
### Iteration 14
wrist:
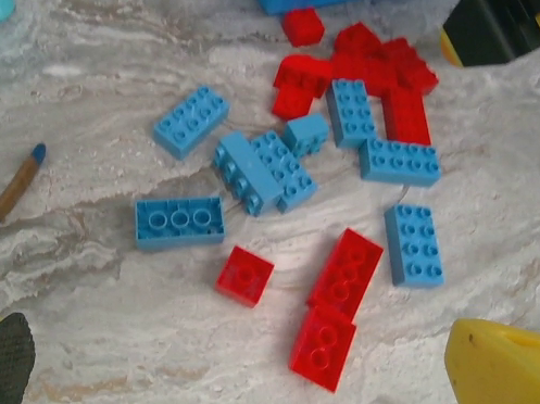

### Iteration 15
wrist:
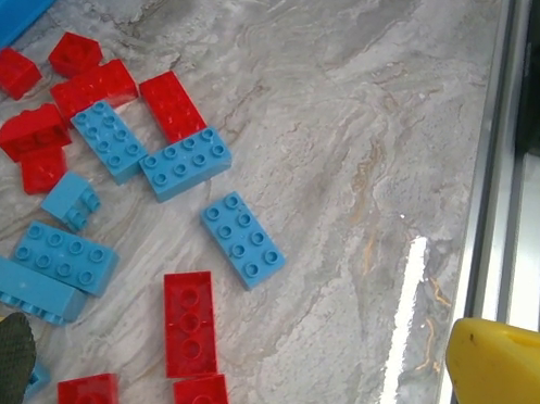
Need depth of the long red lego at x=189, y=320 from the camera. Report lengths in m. It's 0.274m away.

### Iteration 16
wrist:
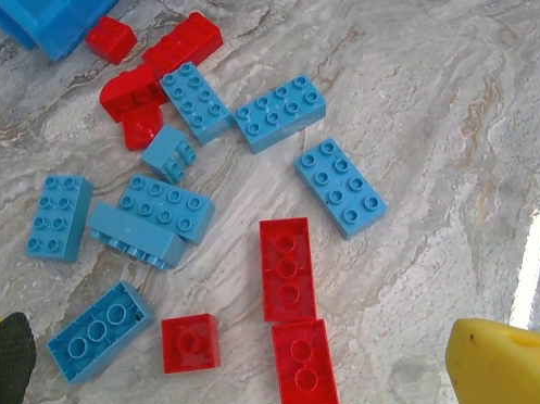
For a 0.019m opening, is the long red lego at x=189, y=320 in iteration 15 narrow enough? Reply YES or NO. NO.
